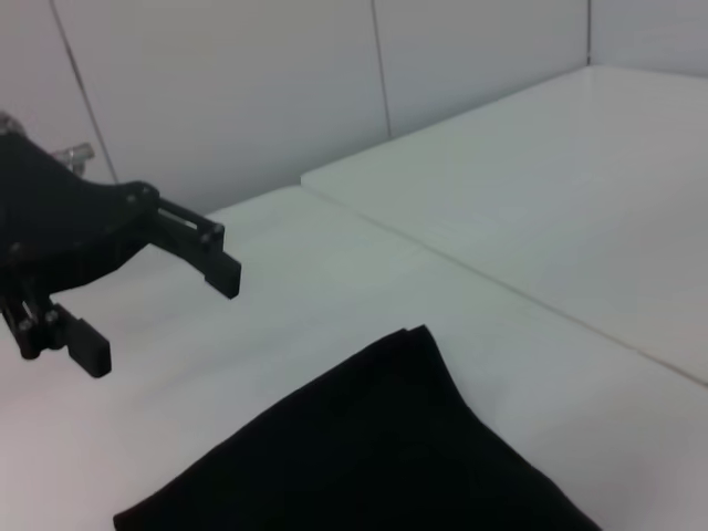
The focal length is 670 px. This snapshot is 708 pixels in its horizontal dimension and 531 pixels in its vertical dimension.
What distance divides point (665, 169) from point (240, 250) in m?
0.472

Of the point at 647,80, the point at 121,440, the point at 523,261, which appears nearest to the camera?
the point at 121,440

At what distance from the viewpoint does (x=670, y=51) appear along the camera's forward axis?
100.8cm

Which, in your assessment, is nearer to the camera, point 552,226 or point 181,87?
point 552,226

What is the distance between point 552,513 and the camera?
0.370 meters

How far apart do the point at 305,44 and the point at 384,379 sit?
551 millimetres

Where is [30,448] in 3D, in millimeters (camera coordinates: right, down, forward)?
(-243, 133, 497)

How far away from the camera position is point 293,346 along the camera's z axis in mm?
554

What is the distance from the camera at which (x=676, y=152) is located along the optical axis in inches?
30.50

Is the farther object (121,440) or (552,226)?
(552,226)

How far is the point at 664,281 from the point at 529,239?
5.28 inches

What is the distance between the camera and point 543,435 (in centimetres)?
42.5

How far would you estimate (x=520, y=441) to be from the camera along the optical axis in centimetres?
42.4

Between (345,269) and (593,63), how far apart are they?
27.94 inches

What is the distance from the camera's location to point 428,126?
1.035m

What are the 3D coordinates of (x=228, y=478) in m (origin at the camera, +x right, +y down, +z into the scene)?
(-0.083, 0.133, 0.425)

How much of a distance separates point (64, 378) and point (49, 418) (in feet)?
0.172

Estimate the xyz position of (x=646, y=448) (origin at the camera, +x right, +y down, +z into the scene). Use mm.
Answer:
(171, 109, 405)

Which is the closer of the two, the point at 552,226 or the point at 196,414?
the point at 196,414

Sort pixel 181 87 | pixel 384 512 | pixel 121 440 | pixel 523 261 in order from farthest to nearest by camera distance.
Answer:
pixel 181 87 > pixel 523 261 > pixel 121 440 > pixel 384 512

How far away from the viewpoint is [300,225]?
2.514 ft

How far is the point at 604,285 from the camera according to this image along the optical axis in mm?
560

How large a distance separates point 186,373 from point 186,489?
141mm
